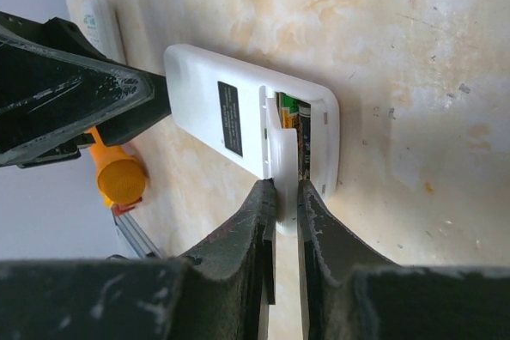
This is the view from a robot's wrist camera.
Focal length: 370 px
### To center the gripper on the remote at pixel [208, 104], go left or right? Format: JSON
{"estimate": "left"}

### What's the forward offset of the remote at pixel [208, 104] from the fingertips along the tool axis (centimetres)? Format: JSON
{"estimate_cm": 6.3}

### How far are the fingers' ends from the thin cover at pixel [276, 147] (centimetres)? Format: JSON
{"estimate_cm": 2.2}

